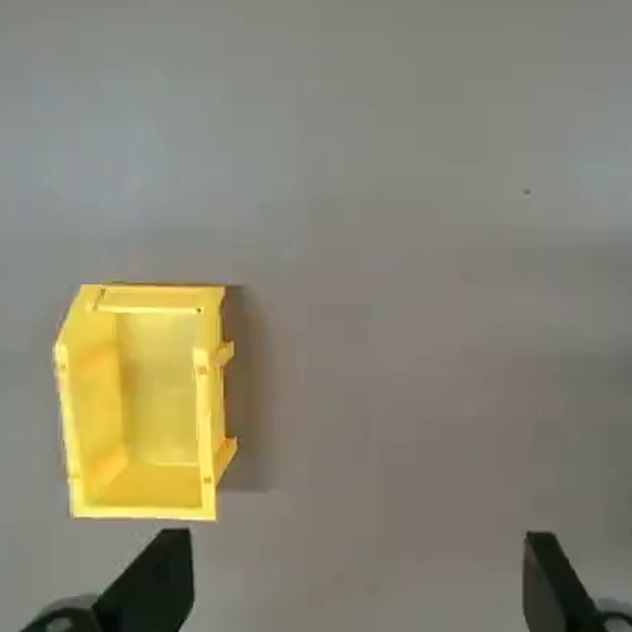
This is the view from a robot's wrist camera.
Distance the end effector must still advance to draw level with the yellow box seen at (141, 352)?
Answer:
~0.345 metres.
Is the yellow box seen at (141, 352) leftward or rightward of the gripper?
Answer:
Left.
